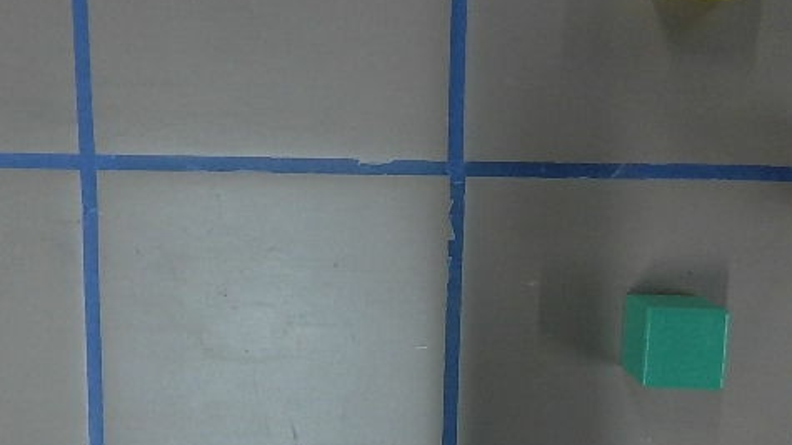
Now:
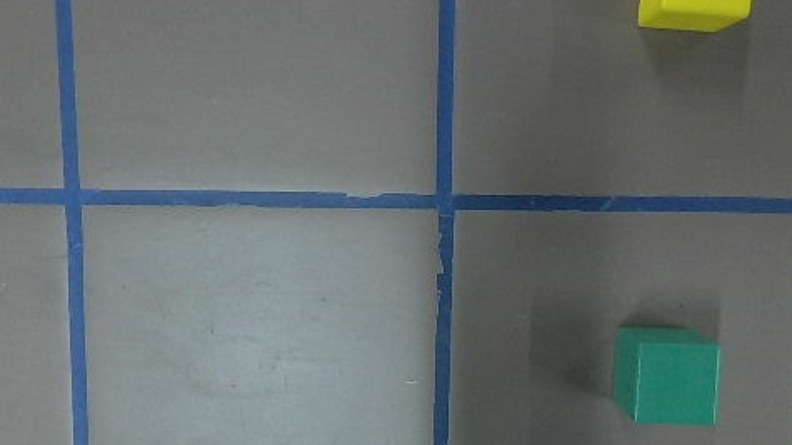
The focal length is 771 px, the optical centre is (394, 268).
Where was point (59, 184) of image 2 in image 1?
[74, 149]
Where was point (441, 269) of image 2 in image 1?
[452, 235]
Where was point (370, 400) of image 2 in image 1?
[381, 365]
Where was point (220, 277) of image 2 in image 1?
[233, 242]
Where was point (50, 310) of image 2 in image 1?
[65, 275]
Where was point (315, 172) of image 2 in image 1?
[328, 138]
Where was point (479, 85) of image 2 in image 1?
[491, 52]
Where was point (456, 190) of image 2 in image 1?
[467, 157]
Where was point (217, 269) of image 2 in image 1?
[230, 234]
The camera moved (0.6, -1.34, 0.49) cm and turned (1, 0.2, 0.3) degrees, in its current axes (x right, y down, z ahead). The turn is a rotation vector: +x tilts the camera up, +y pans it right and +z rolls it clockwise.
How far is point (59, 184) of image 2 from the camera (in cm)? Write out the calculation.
Match in image 1: (74, 149)
Lens distortion: small
Without the rotation = (74, 149) rotated by (-1, -0.2, -0.3) degrees = (71, 164)
Parallax in y = 164 - 184 = -20 px
Pixels from centre = 164 - 268 = -104 px
Depth = (focal length * move down - pixels from centre * move ahead) / parallax = (771 * (-1.34) - (-104) * 0.49) / (-20) = (-1033.14 - (-50.96)) / (-20) = -982.18 / (-20) = 49.1 cm
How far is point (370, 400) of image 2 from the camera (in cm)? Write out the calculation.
Match in image 1: (381, 365)
Lens distortion: small
Without the rotation = (381, 365) rotated by (-1, -0.2, -0.3) degrees = (379, 379)
Parallax in y = 379 - 400 = -21 px
Pixels from centre = 379 - 268 = 111 px
Depth = (focal length * move down - pixels from centre * move ahead) / parallax = (771 * (-1.34) - 111 * 0.49) / (-21) = (-1033.14 - 54.39) / (-21) = -1087.53 / (-21) = 51.8 cm
